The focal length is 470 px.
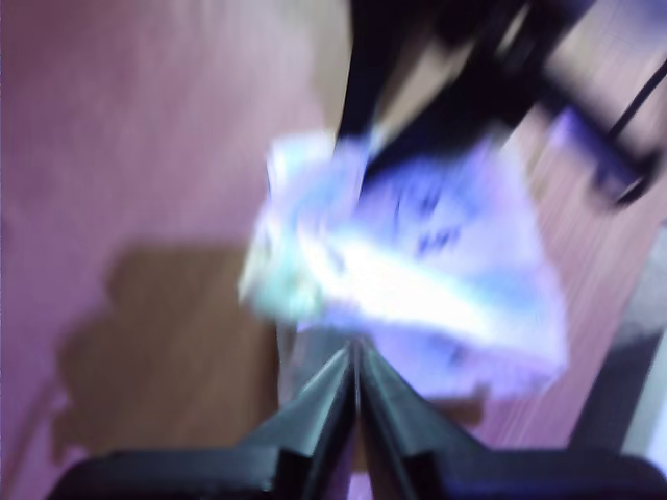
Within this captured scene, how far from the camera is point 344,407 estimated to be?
0.102 m

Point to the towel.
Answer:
(417, 282)

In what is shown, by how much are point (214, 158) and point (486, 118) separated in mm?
124

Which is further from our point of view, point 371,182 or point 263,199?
point 263,199

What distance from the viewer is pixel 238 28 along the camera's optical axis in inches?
9.35

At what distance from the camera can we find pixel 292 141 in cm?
22.6

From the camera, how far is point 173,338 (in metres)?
0.199

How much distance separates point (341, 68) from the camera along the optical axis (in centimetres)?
23.8

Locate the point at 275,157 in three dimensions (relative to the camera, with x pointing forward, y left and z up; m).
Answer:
(0.223, 0.031, 0.046)

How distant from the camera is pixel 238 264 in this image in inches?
8.24

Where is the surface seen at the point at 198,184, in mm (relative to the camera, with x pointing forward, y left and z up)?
(216, 65, 32)

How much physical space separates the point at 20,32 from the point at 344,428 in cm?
24.4

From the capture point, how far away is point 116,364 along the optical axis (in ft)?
0.638

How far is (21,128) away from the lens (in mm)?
214

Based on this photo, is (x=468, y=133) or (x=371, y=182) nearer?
(x=468, y=133)

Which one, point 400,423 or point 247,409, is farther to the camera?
point 247,409

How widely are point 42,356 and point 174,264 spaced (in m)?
0.063

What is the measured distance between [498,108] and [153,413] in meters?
0.173
